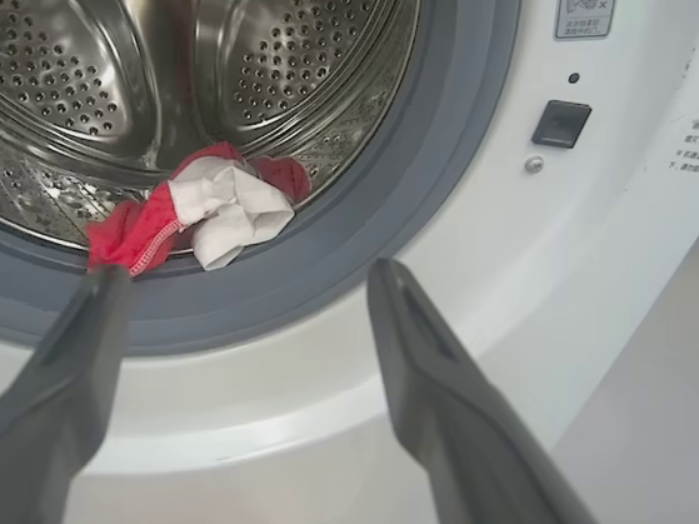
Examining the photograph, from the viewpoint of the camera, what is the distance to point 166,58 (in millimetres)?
549

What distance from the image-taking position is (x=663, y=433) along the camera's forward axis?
0.872 meters

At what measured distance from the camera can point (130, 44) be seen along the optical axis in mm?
535

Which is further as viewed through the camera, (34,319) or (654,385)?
(654,385)

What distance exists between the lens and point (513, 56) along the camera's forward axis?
26.9cm

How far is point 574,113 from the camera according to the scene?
0.949 feet

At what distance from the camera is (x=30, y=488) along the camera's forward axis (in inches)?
2.54

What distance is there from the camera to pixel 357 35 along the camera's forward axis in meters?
0.598

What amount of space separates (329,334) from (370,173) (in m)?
0.091

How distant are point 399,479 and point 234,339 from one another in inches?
6.23

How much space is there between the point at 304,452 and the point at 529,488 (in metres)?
0.316

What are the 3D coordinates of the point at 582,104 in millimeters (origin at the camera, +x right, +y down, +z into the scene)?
(102, -71, 288)

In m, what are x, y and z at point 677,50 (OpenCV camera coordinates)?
(0.133, -0.087, 0.268)

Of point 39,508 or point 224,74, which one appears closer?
point 39,508

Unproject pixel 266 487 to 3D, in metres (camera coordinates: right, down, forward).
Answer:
(-0.052, 0.140, 0.384)

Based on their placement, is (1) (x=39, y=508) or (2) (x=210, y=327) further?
(2) (x=210, y=327)

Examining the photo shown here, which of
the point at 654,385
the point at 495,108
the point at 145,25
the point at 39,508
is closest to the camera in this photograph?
the point at 39,508

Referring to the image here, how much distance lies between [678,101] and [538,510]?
260 mm

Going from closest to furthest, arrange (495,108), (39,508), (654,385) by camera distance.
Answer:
(39,508) → (495,108) → (654,385)

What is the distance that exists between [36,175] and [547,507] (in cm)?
58.9

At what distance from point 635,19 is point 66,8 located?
458 mm

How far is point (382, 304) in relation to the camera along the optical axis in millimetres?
96

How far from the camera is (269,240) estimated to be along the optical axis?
36.6 cm
